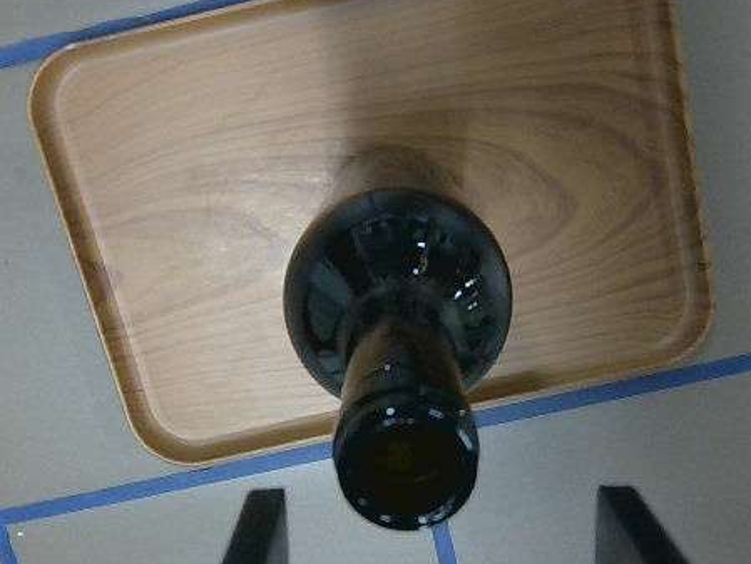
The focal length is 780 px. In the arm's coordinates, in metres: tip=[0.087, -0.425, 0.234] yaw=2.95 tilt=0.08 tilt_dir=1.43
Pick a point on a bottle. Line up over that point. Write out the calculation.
Bottle: at (398, 288)
Where the gripper would land: (436, 503)
Offset right in the image ≈ -0.006 m
Offset up in the image ≈ 0.033 m
Image right, in the arm's axes = (cos(yaw), sin(yaw)) = (cos(2.95), sin(2.95)) = (-0.982, 0.190)
Image up, in the arm's axes = (-sin(yaw), cos(yaw)) = (-0.190, -0.982)
Move = offset right · image right + offset up · image up = -0.006 · (-0.982, 0.190) + 0.033 · (-0.190, -0.982) = (0.000, -0.034) m
Target = tip + move = (0.087, -0.425) + (0.000, -0.034) = (0.087, -0.459) m
Length of the move = √(0.000² + (-0.034)²) = 0.034 m
Already lined up (within 0.02 m)? 0.034 ≥ 0.02, so no
